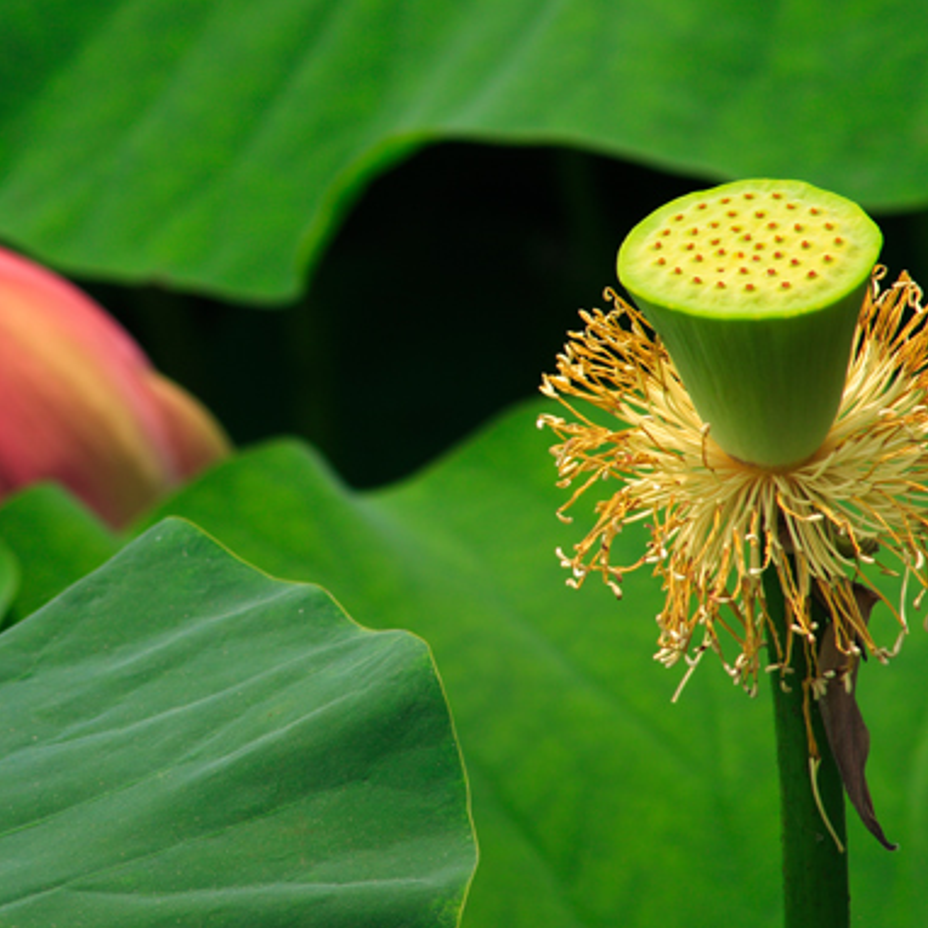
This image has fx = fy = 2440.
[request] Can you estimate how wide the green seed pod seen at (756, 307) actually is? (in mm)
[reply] 36 mm
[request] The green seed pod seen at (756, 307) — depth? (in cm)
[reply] 29.2 cm
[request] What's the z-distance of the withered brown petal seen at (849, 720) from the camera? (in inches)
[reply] 12.6 in
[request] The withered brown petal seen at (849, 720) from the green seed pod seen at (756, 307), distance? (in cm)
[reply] 6.2 cm
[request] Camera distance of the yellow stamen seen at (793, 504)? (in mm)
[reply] 318 mm
